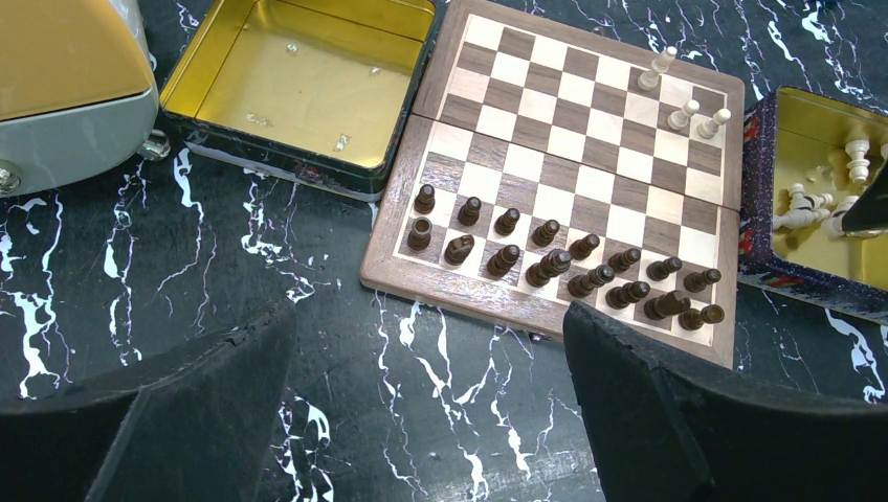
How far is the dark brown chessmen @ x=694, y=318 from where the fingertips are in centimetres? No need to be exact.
~27 centimeters.
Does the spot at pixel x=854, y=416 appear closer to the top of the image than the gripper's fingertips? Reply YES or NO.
NO.
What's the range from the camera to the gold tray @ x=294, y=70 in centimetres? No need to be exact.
~40 centimeters.
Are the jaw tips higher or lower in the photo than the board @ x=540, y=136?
Lower.
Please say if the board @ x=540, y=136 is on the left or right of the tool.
Right.
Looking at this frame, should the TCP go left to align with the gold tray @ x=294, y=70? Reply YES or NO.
YES.
